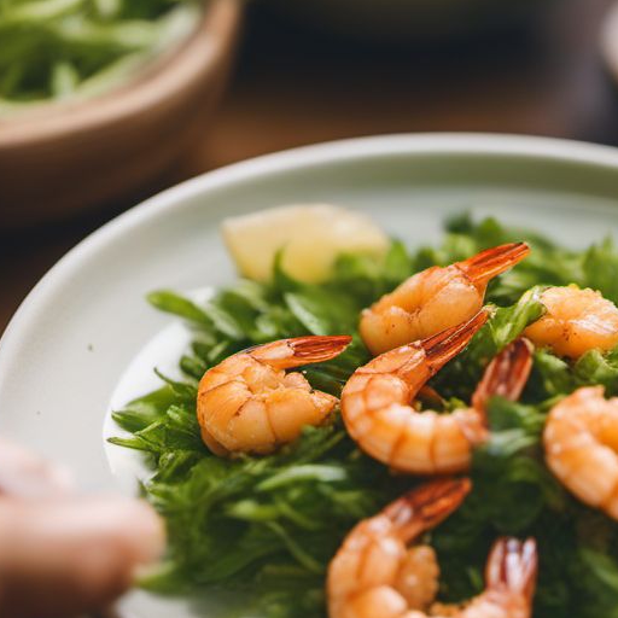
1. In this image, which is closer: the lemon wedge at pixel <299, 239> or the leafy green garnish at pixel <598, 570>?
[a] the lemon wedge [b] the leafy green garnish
b
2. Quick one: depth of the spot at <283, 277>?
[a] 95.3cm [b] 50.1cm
b
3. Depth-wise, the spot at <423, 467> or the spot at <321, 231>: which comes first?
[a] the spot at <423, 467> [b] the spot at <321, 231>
a
